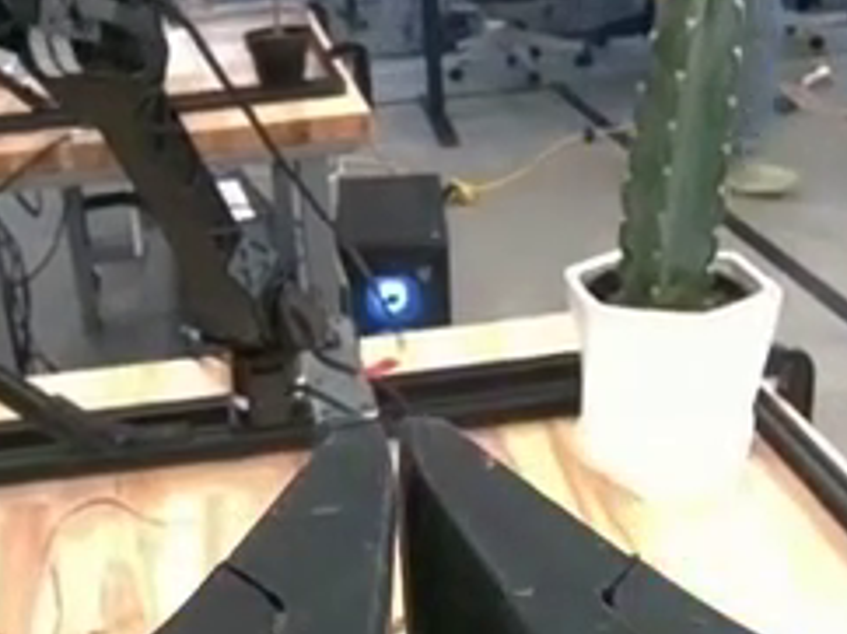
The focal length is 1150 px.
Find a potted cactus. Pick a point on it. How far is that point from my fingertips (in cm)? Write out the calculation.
Where the fingertips would meet: pixel (416, 474), depth ~ 10.9 cm
Potted cactus: pixel (687, 225), depth ~ 74.8 cm
Ahead = object depth - fingertip depth = 74.8 - 10.9 = 63.9 cm
Right of the fingertips ~ 24.0 cm
Down from the fingertips ~ -5.4 cm
Distance = sqrt(ahead**2 + right**2 + down**2) = sqrt(63.9**2 + 24.0**2 + (-5.4)**2) = 68.5 cm
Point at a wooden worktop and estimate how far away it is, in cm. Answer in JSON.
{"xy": [106, 579], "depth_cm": 76.8}
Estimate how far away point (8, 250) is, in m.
1.975
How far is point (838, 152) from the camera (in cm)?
404.8
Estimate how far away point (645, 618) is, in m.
0.068
